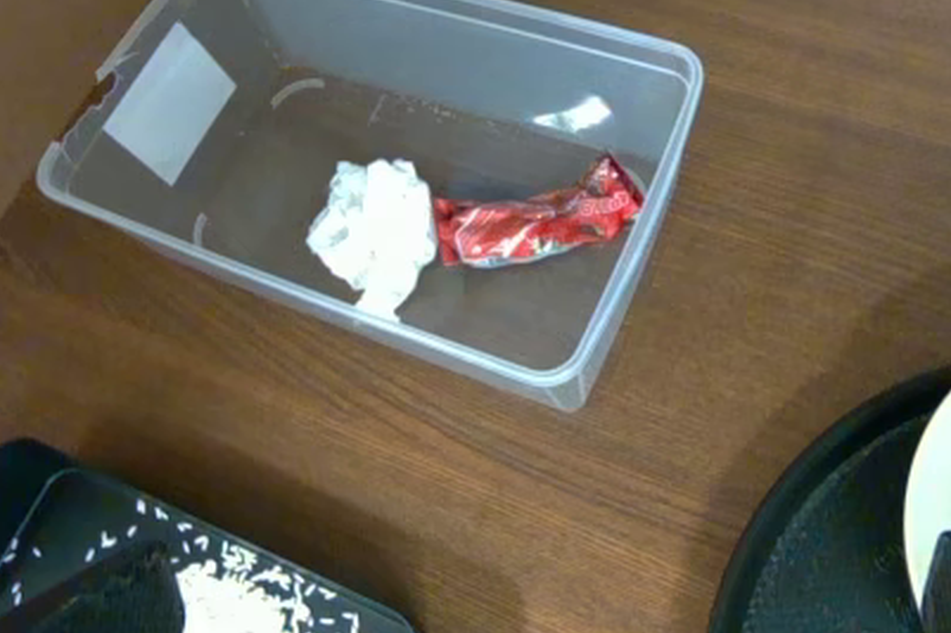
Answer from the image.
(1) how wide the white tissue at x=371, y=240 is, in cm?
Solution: about 7.2 centimetres
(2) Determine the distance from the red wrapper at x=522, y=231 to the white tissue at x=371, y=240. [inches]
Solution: about 3.5 inches
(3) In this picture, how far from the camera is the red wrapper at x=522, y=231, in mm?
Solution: about 430 millimetres
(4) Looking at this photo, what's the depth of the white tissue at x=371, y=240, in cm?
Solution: about 44.4 centimetres
